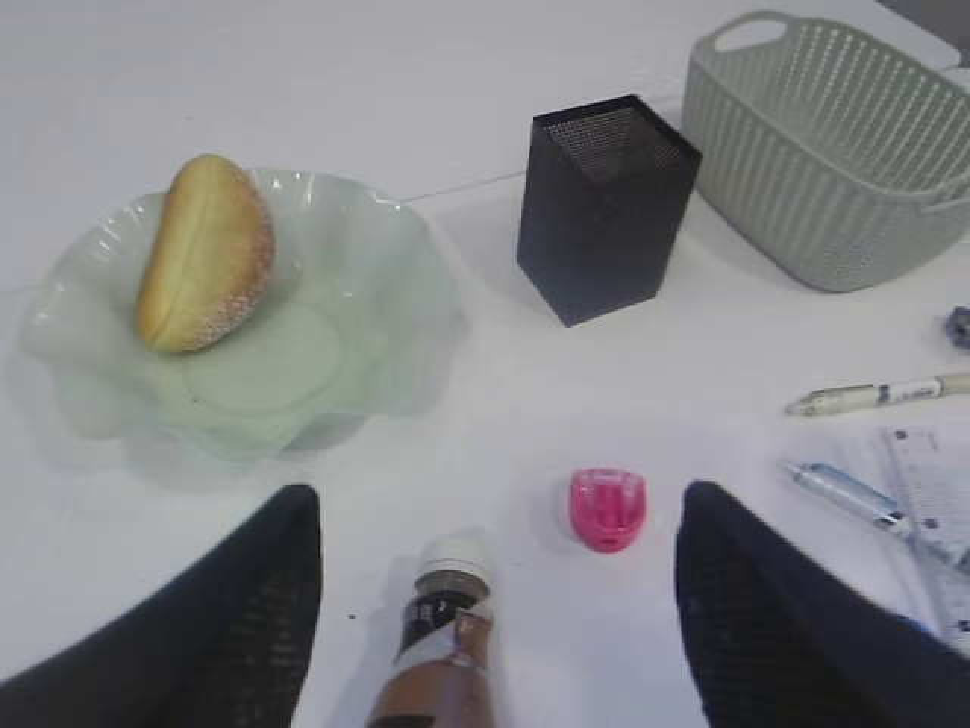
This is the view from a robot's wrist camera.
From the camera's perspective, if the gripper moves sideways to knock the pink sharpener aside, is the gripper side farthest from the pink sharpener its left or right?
left

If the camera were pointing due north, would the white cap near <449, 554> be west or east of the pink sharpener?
west

